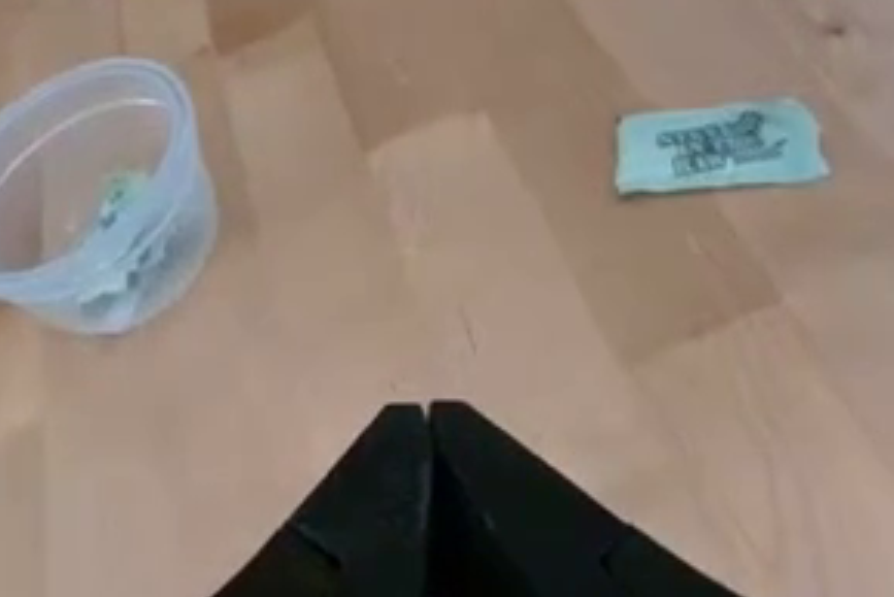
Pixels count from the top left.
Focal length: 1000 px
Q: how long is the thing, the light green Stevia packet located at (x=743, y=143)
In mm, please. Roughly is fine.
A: 58 mm
